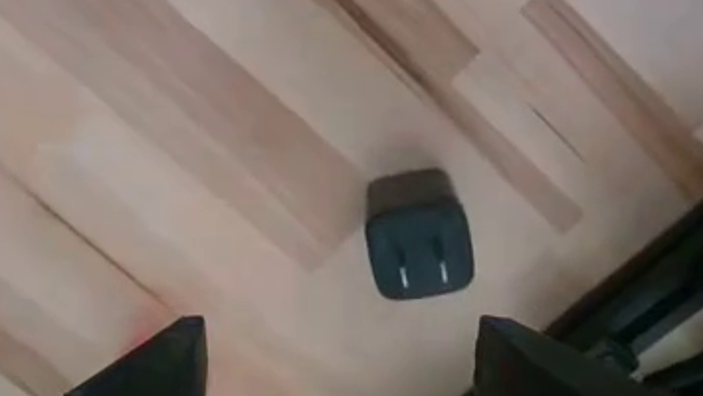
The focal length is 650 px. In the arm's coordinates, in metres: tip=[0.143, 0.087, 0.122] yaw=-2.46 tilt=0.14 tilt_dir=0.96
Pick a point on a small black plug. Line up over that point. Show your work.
Small black plug: pixel (420, 242)
Spot straight below the gripper: (373, 148)
Gap right in the image ≈ 0.017 m
Gap up in the image ≈ -0.019 m
Image right, in the arm's axes = (cos(yaw), sin(yaw)) = (cos(-2.46), sin(-2.46)) = (-0.777, -0.630)
Image up, in the arm's axes = (-sin(yaw), cos(yaw)) = (0.630, -0.777)
Move = gap right · image right + gap up · image up = 0.017 · (-0.777, -0.630) + (-0.019) · (0.630, -0.777) = (-0.025, 0.004) m
Goal = tip + move = (0.143, 0.087) + (-0.025, 0.004) = (0.118, 0.091) m
Distance to move = √((-0.025)² + 0.004²) = 0.025 m
Lined up before the move (within 0.02 m)? 0.025 ≥ 0.02, so no
